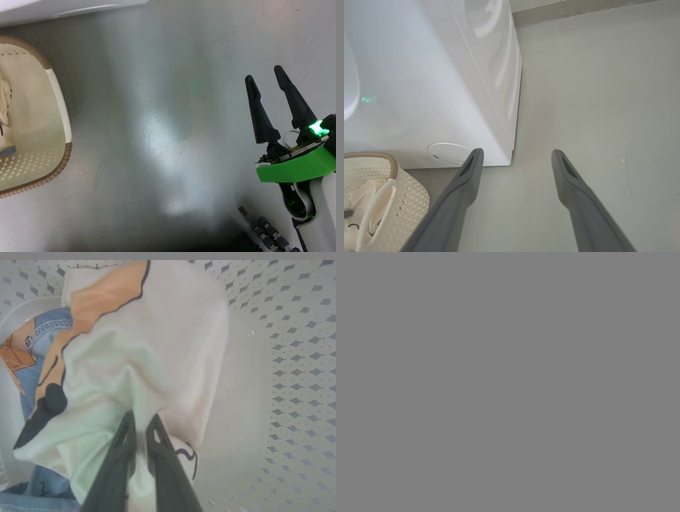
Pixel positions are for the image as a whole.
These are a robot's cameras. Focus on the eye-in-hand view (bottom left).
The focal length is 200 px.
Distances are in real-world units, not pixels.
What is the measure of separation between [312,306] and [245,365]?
2.63 inches

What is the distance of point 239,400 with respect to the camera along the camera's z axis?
18.9cm

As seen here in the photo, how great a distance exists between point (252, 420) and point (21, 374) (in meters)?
0.19

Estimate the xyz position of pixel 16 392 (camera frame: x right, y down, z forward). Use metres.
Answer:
(-0.117, 0.005, 0.144)

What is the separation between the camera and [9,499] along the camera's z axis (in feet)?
0.41

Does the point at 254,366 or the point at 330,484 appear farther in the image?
the point at 254,366

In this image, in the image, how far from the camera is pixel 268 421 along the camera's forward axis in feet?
0.62

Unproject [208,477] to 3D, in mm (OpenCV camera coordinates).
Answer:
(37, 86, 195)

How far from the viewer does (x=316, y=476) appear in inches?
6.09

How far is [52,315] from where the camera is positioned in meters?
0.13

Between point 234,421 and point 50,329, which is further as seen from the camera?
point 234,421

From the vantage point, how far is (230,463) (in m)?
0.19

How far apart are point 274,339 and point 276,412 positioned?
6.2 centimetres

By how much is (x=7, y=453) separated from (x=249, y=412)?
0.658 feet

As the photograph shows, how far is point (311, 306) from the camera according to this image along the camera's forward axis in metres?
0.13

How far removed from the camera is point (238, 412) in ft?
0.62
